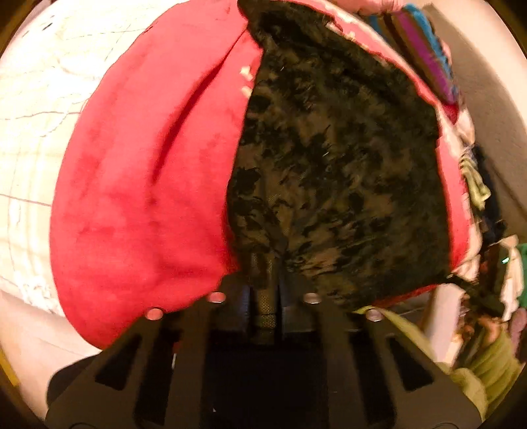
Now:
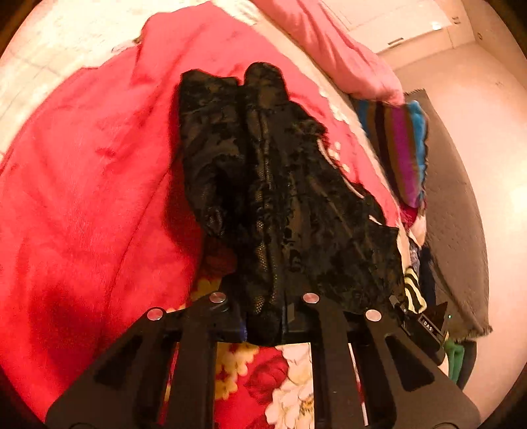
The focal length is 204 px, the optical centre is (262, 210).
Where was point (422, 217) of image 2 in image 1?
[464, 111]
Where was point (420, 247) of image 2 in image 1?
[472, 144]
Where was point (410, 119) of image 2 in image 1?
[412, 18]
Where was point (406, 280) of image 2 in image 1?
[461, 163]
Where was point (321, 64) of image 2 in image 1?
out of view
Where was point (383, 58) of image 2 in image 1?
out of view
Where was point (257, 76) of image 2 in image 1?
out of view
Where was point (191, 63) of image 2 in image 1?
out of view
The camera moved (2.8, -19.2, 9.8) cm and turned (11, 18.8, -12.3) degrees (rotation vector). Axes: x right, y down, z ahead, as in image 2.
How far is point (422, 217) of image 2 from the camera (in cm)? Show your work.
Match in image 1: (464, 111)
Lens distortion: too large to triangulate
Depth ≈ 83.5 cm
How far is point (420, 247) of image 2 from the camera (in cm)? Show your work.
Match in image 1: (472, 144)
Lens distortion: too large to triangulate
Depth ≈ 91.8 cm
